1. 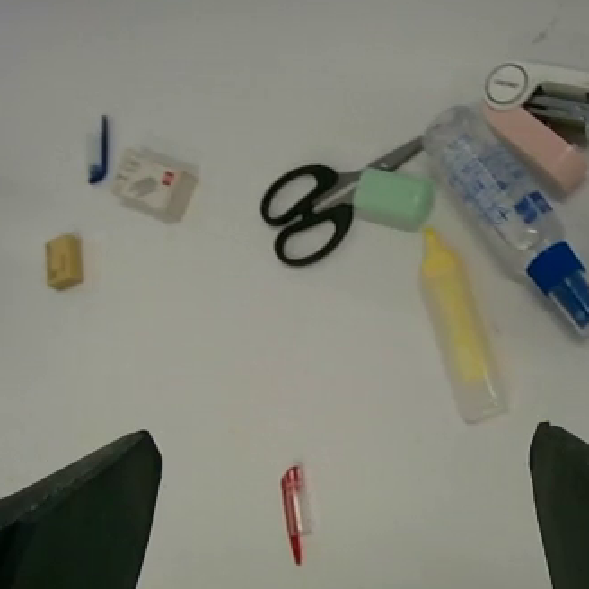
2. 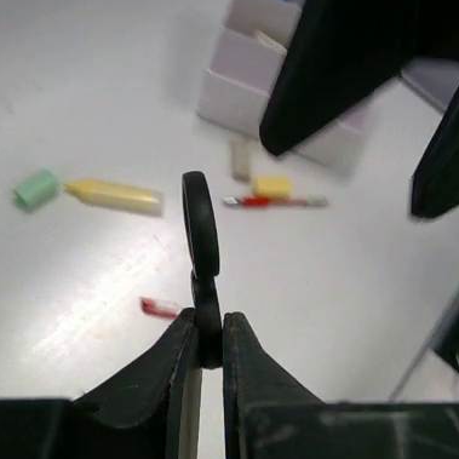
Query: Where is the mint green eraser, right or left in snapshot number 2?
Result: left
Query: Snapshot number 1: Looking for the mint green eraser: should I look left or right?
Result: right
